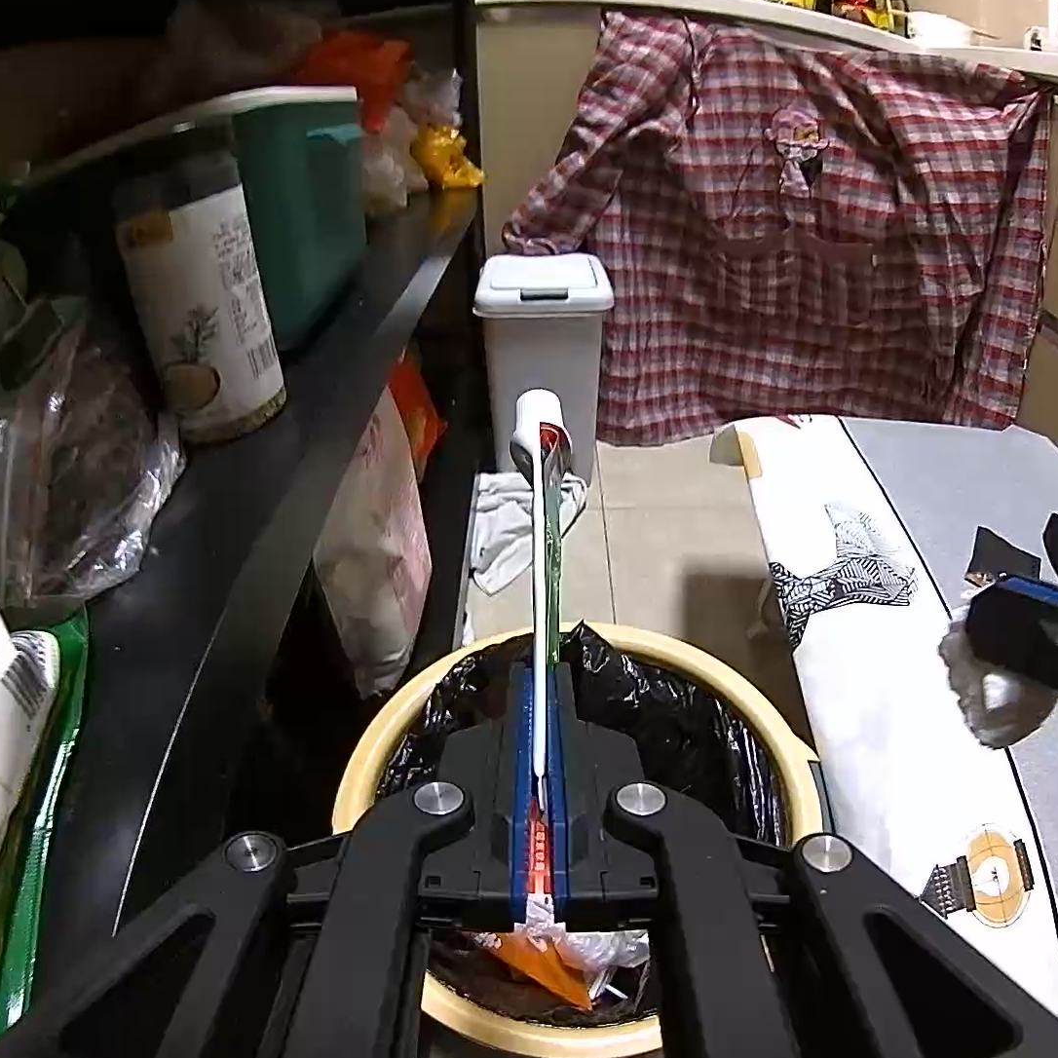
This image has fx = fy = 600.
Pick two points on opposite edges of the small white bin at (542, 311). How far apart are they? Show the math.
True size ≈ 16.5 cm
Edge pixels: (486, 354), (598, 368)
Size in the image = √((598 − 486)² + (368 − 354)²) = 113 px
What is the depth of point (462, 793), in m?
0.079
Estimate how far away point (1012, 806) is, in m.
0.249
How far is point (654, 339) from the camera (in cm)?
103.0
